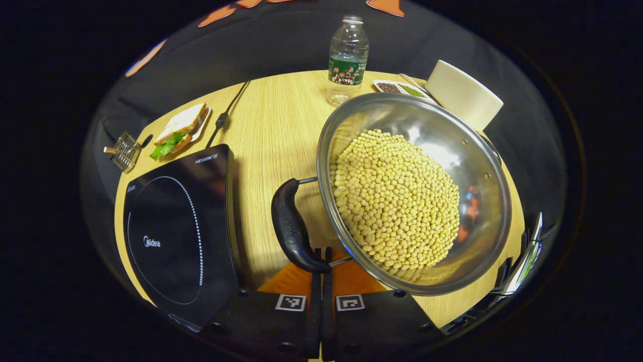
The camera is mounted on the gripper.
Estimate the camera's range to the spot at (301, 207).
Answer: From the viewpoint of this photo, the spot at (301, 207) is 179 mm away.
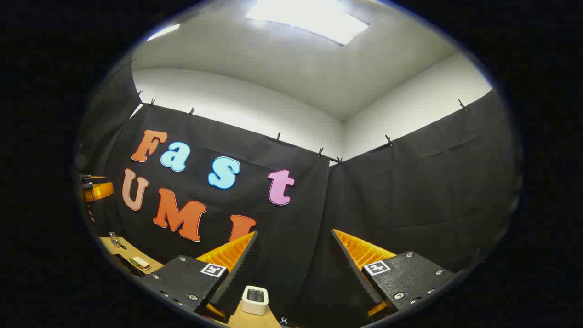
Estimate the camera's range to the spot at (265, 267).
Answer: From the viewpoint of this photo, the spot at (265, 267) is 701 mm away.
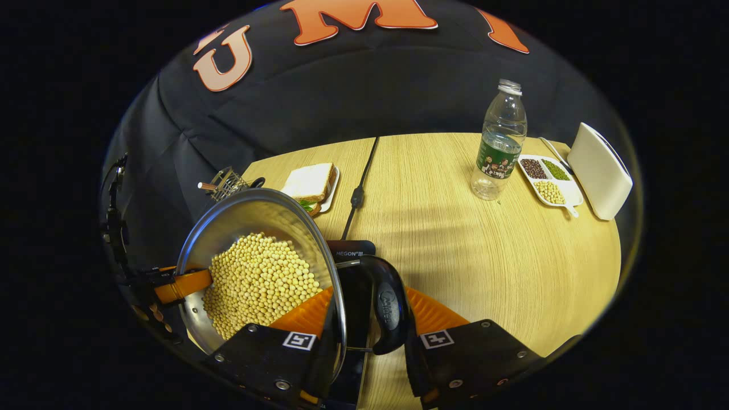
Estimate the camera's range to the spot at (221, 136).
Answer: From the viewpoint of this photo, the spot at (221, 136) is 501 mm away.
